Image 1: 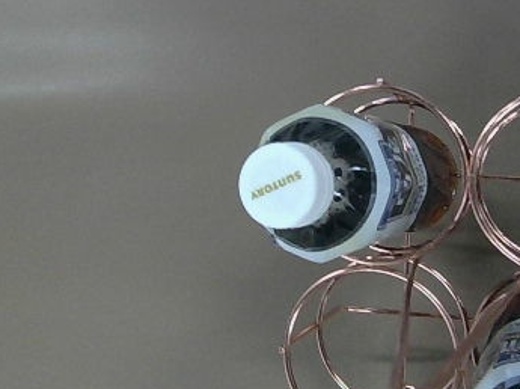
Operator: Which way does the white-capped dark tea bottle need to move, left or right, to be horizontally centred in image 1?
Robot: left
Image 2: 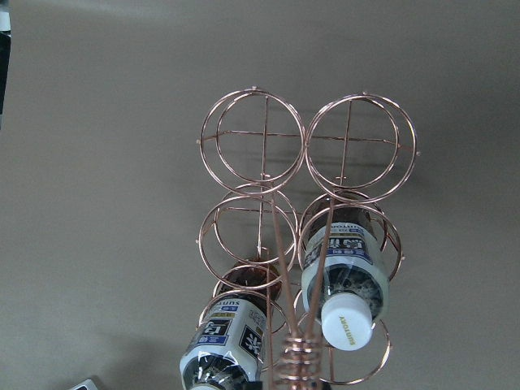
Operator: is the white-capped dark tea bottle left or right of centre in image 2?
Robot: right
